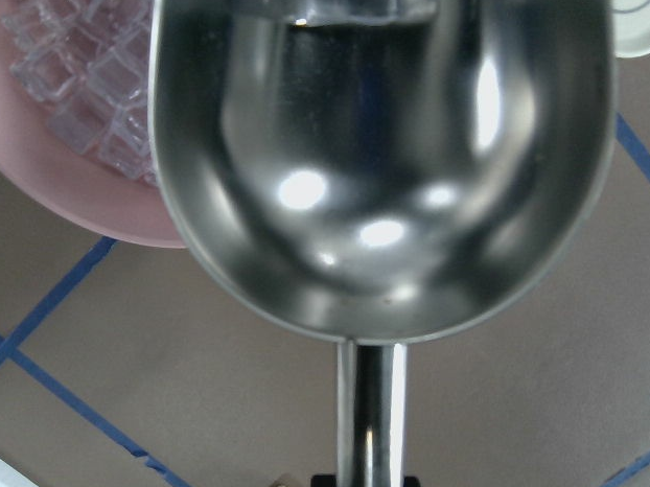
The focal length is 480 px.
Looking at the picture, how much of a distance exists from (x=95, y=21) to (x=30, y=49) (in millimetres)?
33

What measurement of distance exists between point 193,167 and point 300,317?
0.046 meters

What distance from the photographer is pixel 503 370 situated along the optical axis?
0.347 m

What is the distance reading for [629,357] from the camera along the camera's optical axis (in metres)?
0.345

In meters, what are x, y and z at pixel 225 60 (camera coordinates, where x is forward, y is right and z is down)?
(0.125, -0.026, -0.047)

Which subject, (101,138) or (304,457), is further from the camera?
(304,457)

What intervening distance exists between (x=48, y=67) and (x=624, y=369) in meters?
0.407

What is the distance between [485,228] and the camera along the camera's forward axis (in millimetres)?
123

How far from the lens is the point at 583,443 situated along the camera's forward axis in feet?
1.196

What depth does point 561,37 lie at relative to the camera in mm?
121

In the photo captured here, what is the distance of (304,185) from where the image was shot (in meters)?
0.124

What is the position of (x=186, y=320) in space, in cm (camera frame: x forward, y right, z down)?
(33.2, -9.5, 5.3)

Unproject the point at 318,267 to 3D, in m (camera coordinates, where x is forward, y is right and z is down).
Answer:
(0.119, -0.002, 0.006)

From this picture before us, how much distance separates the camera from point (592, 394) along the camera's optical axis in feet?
1.158

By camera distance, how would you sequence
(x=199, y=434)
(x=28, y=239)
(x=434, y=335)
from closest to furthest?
1. (x=434, y=335)
2. (x=28, y=239)
3. (x=199, y=434)

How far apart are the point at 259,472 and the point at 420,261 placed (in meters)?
0.311

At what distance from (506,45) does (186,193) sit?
0.090 meters

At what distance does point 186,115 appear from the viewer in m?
0.123

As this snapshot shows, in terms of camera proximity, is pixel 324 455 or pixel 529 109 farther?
pixel 324 455

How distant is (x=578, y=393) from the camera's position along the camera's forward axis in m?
0.352

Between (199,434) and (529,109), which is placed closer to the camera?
(529,109)

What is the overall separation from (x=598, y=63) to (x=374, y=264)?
75 mm

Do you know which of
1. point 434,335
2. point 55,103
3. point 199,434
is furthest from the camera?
point 199,434
